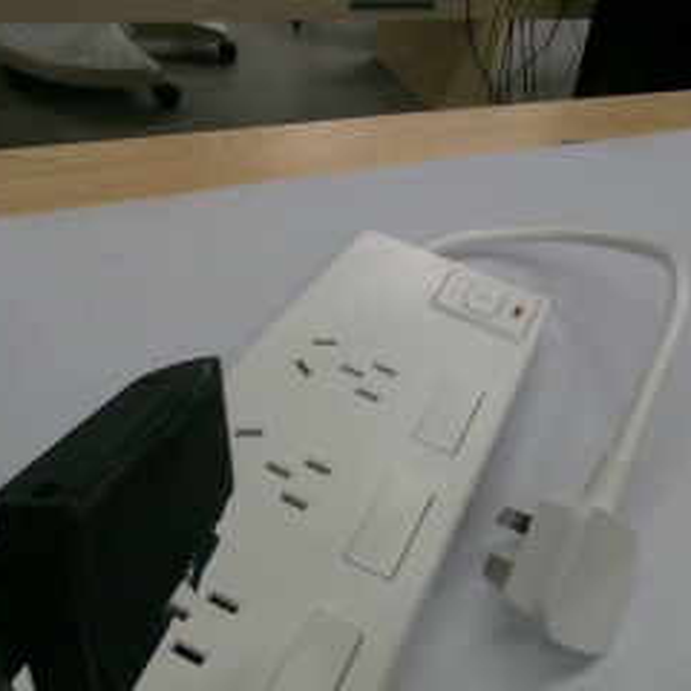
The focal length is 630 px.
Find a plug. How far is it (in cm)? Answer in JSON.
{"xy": [568, 580], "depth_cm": 15.7}
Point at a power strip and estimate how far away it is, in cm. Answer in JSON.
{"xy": [372, 387], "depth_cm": 20.4}
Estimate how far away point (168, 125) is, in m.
1.55
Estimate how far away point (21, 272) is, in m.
0.25
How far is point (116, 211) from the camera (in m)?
0.29
